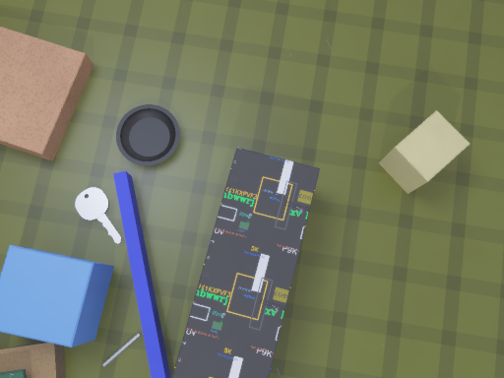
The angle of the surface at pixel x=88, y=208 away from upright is 90°.
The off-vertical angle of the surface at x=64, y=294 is 90°.
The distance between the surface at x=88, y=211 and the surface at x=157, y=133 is 0.090 meters.
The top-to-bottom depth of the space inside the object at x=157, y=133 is 0.006 meters.
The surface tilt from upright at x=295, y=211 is 90°.
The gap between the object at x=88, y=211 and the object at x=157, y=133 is 0.035 meters.
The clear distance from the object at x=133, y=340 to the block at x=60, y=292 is 0.019 meters.
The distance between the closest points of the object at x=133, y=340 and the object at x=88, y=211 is 0.075 meters.
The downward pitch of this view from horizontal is 79°.
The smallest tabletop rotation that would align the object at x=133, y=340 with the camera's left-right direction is 41°.
